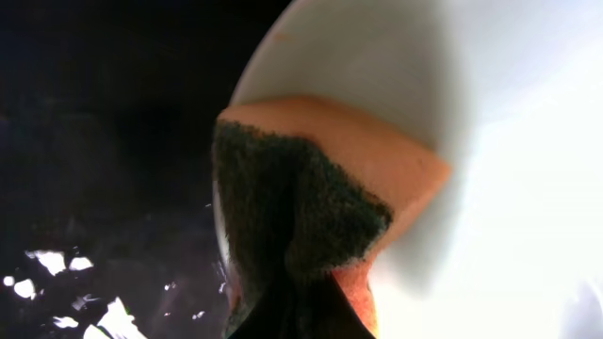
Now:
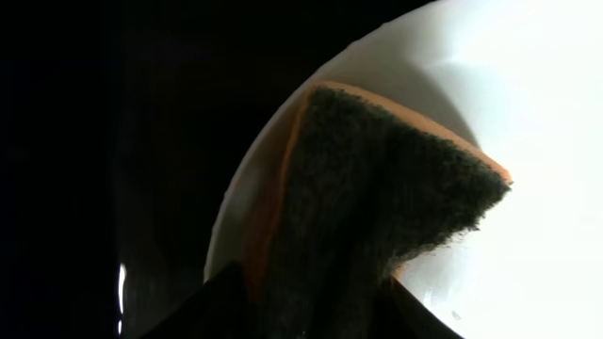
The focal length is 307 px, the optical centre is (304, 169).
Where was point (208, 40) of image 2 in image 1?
[90, 16]
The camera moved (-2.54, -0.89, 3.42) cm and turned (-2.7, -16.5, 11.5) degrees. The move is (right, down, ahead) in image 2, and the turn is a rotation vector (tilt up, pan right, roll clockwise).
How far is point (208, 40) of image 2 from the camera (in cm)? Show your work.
Same point in image 1: (90, 16)
Lens distortion: small
With the camera's turn undone = (90, 16) rotated by (2.7, 16.5, -11.5) degrees = (176, 54)
Disparity in x = 176 - 208 = -32 px
Pixels from centre = 176 - 304 = -128 px
Depth = (focal length · move right - pixels from centre · move ahead) / disparity = (307 · (-2.54) - (-128) · 3.42) / (-32) = (-779.78 - (-437.76)) / (-32) = -342.02 / (-32) = 10.7 cm
